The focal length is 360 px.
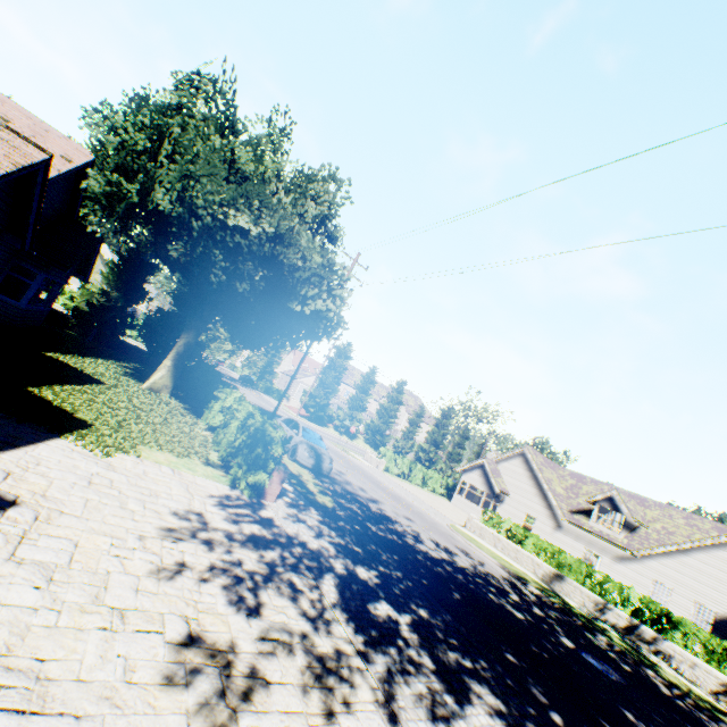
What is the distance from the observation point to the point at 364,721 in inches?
161

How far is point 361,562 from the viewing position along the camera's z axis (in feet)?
27.9

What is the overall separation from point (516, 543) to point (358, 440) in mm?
34063

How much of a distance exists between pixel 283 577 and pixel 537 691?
205 inches

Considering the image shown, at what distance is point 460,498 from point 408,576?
1080 inches

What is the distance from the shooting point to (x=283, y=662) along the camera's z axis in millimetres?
4352

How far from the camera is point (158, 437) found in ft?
33.2

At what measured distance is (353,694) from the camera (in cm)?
441

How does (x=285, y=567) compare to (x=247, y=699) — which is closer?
(x=247, y=699)

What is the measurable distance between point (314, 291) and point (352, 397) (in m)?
36.6

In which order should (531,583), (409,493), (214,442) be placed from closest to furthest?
(214,442), (531,583), (409,493)

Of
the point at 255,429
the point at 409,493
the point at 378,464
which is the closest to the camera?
the point at 255,429

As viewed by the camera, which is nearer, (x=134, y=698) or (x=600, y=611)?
(x=134, y=698)

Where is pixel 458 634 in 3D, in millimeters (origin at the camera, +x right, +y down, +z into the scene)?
(1922, 5491, 7367)

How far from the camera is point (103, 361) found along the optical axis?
17.2 m

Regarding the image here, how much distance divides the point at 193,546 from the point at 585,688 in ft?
29.1

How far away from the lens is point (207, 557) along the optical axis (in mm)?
5738

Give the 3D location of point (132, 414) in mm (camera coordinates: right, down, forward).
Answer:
(-7105, 1554, 11172)

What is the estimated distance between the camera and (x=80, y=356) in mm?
15914

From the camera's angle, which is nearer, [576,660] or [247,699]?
[247,699]

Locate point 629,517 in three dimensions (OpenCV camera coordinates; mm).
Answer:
(18000, 10401, 24562)

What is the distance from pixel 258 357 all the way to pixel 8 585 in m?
65.7

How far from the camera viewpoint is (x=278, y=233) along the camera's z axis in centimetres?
1395
